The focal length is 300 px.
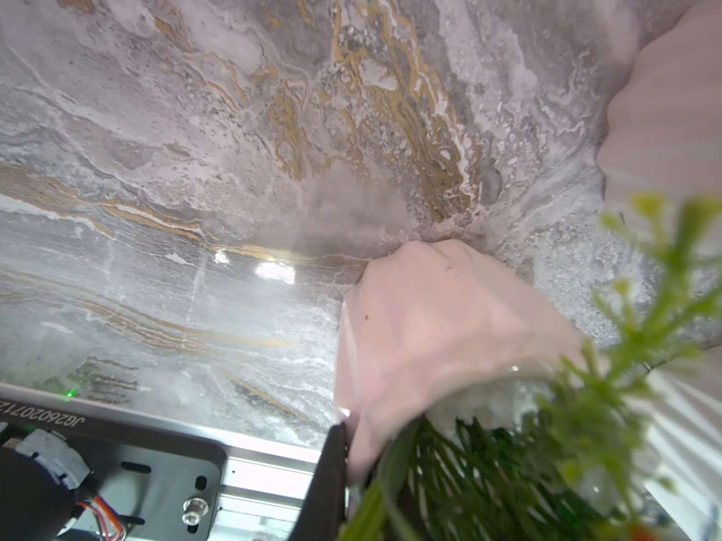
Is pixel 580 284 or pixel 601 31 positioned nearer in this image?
pixel 601 31

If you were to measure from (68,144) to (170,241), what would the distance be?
0.050 meters

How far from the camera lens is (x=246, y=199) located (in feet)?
0.430

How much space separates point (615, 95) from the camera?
12.4cm

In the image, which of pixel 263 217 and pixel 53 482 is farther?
pixel 53 482

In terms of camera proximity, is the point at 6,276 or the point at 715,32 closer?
the point at 715,32

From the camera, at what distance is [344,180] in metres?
0.131

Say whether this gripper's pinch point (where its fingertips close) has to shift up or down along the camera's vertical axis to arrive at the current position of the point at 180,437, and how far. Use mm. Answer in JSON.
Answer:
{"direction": "down", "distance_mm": 38}

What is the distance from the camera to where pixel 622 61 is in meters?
0.122

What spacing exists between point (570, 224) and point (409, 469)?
0.423 ft

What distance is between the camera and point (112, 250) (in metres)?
0.135

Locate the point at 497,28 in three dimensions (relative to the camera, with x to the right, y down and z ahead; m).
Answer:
(0.052, -0.087, 0.115)

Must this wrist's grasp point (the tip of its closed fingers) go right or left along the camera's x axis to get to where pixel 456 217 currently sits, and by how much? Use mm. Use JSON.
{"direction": "right", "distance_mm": 44}

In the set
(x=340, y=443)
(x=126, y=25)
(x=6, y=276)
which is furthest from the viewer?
(x=6, y=276)

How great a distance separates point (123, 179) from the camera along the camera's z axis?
12.6 centimetres

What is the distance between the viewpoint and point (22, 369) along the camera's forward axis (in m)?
0.152

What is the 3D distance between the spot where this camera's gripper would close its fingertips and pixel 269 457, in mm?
114

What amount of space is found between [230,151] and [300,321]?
0.079 meters

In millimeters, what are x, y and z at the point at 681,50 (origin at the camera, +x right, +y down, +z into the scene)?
(113, -73, 107)

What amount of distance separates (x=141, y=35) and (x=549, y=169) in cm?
17.1

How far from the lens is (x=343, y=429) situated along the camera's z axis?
0.089 m

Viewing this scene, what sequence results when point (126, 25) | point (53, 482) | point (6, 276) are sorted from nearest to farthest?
1. point (126, 25)
2. point (6, 276)
3. point (53, 482)

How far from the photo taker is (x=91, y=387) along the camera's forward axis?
0.518ft

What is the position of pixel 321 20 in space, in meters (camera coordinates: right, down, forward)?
(-0.015, -0.087, 0.112)

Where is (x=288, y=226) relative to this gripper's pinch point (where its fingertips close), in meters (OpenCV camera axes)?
(-0.032, -0.068, 0.040)

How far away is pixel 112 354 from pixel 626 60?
263 mm

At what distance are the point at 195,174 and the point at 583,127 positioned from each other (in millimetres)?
166
